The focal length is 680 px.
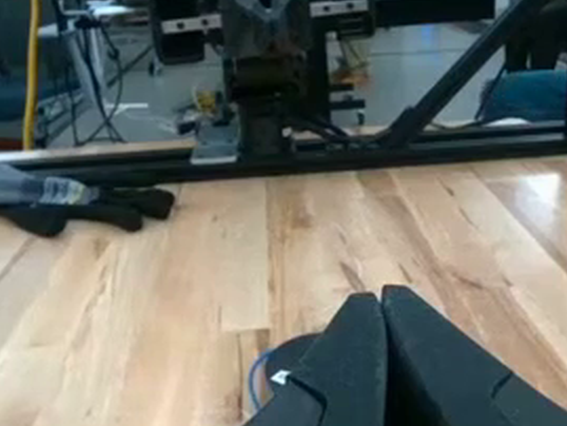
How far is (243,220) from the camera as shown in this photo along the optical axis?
2.138 ft

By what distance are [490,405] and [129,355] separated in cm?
41.8

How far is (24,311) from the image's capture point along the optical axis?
0.522m

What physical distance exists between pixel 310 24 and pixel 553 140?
0.353 metres

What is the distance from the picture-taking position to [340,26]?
0.591 meters

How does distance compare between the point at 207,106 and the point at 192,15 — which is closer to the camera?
the point at 192,15

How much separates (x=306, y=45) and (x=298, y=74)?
0.157 meters

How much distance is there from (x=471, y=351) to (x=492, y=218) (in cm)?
56.5

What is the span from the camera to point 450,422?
65mm

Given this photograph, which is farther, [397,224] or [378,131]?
[378,131]

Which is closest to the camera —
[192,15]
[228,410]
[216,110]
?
[228,410]

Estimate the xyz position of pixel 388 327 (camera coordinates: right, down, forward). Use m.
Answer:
(0.014, 0.015, 0.087)

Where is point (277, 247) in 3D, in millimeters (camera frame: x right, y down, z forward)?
(-5, 30, 592)

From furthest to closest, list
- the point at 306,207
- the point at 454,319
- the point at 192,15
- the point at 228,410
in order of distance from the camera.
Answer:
the point at 306,207 → the point at 192,15 → the point at 454,319 → the point at 228,410

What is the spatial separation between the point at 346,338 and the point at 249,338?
0.389 meters

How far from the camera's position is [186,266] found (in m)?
0.570

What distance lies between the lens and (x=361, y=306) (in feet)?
0.314

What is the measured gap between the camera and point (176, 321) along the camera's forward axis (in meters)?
0.493

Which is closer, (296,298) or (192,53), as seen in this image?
(296,298)

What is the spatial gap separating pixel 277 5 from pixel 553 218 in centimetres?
31.0

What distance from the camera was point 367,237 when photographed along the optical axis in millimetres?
597

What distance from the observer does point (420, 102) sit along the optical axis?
755 millimetres

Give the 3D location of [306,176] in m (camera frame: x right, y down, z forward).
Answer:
(0.027, -0.041, 0.753)
